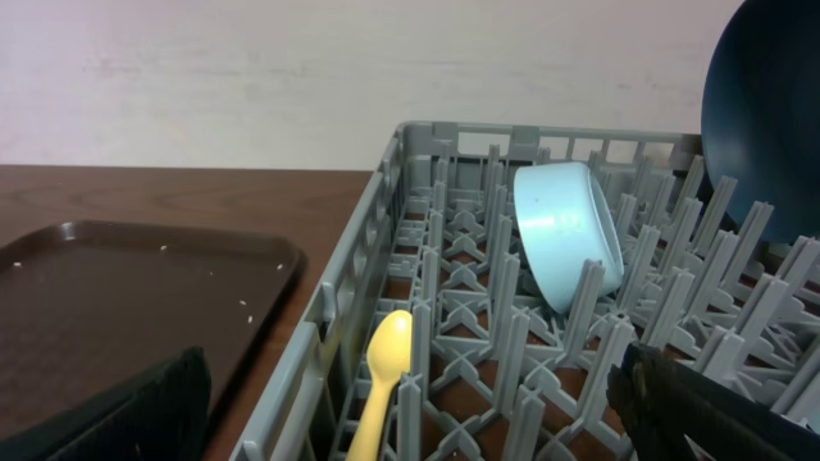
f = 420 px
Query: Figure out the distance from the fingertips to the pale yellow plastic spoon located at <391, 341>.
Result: Around 18.2 centimeters to the pale yellow plastic spoon located at <391, 341>.
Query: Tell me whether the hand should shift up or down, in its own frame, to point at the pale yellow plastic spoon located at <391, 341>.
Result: To aim directly at the pale yellow plastic spoon located at <391, 341>, the end effector must shift, in its own frame, down.
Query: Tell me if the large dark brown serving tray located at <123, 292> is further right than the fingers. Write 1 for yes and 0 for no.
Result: 0
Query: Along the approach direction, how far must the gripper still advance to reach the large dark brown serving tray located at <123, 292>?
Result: 24.2 centimeters ahead.
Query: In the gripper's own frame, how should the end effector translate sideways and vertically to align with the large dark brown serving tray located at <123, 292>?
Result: Aligning the claw with the large dark brown serving tray located at <123, 292> in gripper coordinates takes 25.7 centimeters to the left and 13.6 centimeters down.
